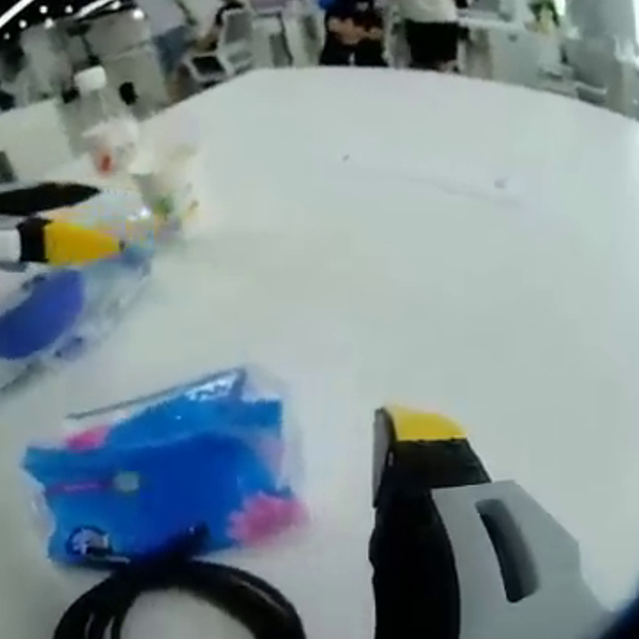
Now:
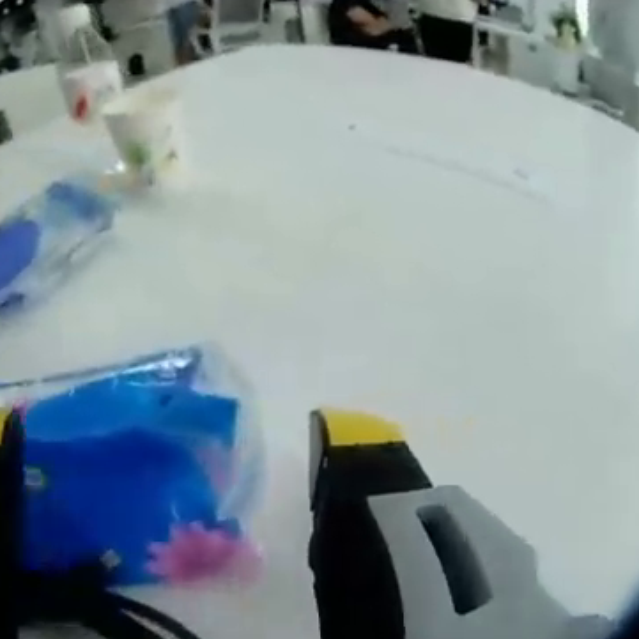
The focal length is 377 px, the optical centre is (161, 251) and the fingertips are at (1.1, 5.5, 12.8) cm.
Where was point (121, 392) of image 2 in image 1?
[184, 406]
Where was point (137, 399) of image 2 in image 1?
[198, 410]
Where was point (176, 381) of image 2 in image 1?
[228, 393]
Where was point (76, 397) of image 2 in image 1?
[148, 415]
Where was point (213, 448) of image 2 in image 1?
[266, 439]
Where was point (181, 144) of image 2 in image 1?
[200, 189]
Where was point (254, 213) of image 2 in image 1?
[271, 248]
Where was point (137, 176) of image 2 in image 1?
[163, 222]
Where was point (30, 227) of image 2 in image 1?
[75, 277]
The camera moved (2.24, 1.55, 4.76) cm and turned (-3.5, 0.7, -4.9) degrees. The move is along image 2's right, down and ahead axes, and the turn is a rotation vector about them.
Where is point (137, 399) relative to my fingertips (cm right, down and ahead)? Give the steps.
In image 1: (198, 410)
Lens distortion: too large to triangulate
Depth ~ 14.0 cm
Right of the camera ~ -0.9 cm
Down from the camera ~ 5.8 cm
Offset = (right, down, depth) - fingertips = (-0.9, 5.8, 14.0) - (1.1, 5.5, 12.8) = (-2.0, 0.3, 1.2) cm
Between the fingers? maybe
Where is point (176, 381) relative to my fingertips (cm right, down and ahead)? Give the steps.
In image 1: (228, 393)
Lens distortion: too large to triangulate
Depth ~ 14.9 cm
Right of the camera ~ 0.6 cm
Down from the camera ~ 5.4 cm
Offset = (right, down, depth) - fingertips = (0.6, 5.4, 14.9) - (1.1, 5.5, 12.8) = (-0.5, -0.1, 2.1) cm
Between the fingers? no
